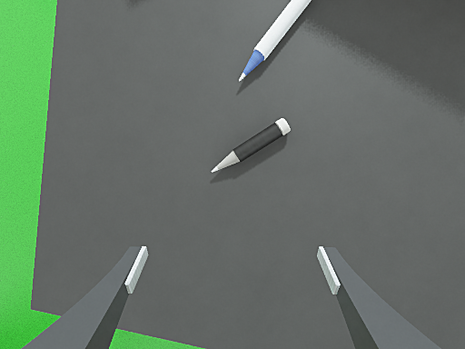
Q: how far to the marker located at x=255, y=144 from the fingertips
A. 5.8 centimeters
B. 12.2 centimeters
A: B
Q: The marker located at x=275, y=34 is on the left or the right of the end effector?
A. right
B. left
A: A
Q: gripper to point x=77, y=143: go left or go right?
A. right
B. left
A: B
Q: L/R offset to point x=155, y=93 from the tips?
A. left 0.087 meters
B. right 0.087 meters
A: A
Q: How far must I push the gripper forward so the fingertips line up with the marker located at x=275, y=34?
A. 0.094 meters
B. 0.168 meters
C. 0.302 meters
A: B
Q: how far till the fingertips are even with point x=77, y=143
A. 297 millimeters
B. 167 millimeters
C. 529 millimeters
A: B
